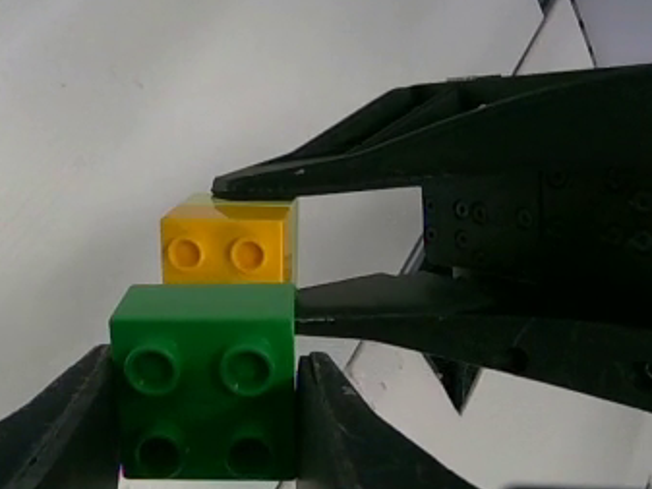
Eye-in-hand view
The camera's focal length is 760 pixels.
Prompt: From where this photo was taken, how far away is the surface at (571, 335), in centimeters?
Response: Estimated at 20.1 cm.

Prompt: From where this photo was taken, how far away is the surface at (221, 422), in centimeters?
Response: Estimated at 12.9 cm.

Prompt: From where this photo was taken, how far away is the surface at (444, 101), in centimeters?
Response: Estimated at 23.6 cm.

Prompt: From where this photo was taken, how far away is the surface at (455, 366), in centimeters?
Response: Estimated at 58.2 cm.

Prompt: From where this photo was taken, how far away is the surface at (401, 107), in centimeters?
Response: Estimated at 24.8 cm.

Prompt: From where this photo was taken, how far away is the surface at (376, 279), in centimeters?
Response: Estimated at 25.0 cm.

